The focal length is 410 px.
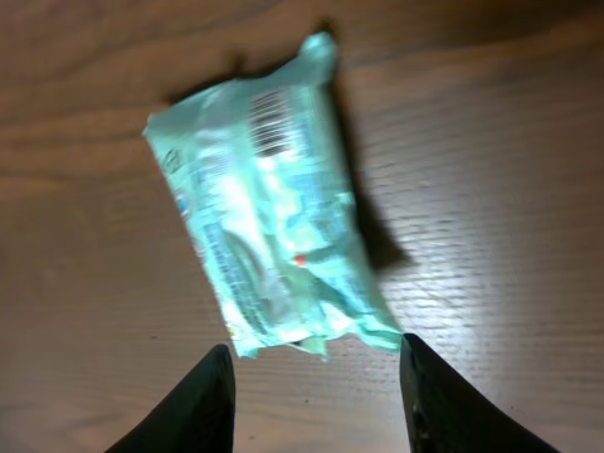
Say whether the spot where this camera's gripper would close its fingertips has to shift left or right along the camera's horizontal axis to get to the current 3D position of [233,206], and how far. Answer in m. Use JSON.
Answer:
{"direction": "left", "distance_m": 0.027}

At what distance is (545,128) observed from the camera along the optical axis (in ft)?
0.461

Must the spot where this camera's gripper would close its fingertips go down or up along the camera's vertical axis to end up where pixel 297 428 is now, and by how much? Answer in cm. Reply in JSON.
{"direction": "down", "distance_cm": 9.4}

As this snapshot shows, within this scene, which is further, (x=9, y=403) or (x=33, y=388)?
(x=9, y=403)

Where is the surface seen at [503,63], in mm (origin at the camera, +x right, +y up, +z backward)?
(68, 55, -136)

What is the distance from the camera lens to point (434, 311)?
7.39 inches

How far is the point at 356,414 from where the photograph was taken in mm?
235

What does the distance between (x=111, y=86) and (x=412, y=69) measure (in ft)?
0.445

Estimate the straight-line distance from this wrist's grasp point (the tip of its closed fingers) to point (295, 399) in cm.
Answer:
16.7

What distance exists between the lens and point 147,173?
20.5cm

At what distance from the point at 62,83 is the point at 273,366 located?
7.35 inches

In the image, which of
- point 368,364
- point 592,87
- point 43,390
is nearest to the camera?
point 592,87

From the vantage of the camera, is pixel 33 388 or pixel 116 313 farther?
pixel 33 388

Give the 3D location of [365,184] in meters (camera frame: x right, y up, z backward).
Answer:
(0.027, 0.018, -0.171)

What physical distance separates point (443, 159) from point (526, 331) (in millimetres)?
87

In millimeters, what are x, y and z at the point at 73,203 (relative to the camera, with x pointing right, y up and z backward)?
(-130, 13, -232)

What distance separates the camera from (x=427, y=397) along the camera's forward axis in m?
0.073

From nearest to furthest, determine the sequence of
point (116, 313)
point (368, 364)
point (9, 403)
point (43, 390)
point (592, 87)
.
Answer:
1. point (592, 87)
2. point (368, 364)
3. point (116, 313)
4. point (43, 390)
5. point (9, 403)

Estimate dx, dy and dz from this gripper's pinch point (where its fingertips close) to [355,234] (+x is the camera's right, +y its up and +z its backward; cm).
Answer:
(2.0, 3.1, -6.5)

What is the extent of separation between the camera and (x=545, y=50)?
5.16 inches

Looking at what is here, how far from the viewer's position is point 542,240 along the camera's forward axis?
158mm

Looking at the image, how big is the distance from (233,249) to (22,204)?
0.543ft

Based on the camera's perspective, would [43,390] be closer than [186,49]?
No

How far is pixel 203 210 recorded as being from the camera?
0.531ft

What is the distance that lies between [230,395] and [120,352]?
0.726ft

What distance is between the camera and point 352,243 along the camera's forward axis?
15.9cm
